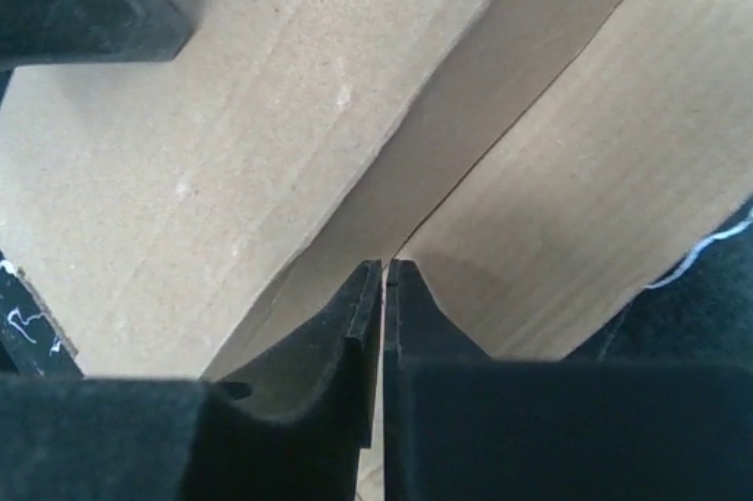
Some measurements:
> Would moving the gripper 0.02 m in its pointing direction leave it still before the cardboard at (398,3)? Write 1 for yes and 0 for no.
0
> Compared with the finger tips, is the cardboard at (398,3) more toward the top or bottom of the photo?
top
